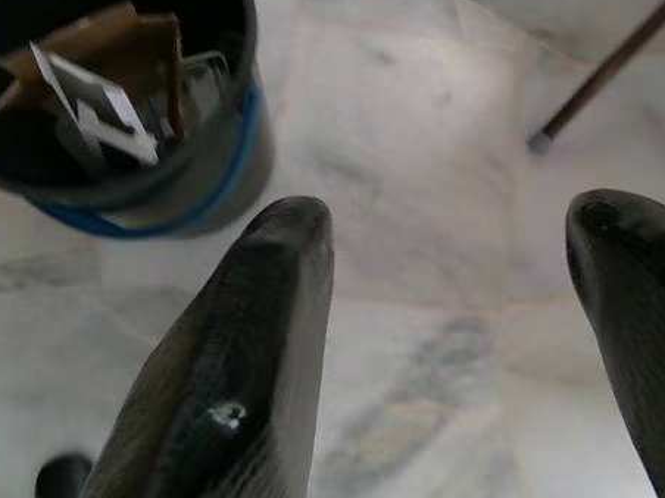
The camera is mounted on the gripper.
- What is the true 3D distance from the point at (94, 334) to the point at (353, 353)?
- It's about 30.9 centimeters.
- Going by depth from the camera, is the point at (94, 334) the nearer one relative to the point at (171, 27)?
- No
- Estimate the camera's range to the point at (353, 353).
- Around 70.5 centimeters.
- what is distance between the point at (318, 38) and the point at (171, 27)
- The distance is about 30.6 centimeters.
- the depth at the point at (561, 154)?
- Maybe 74.4 centimeters.
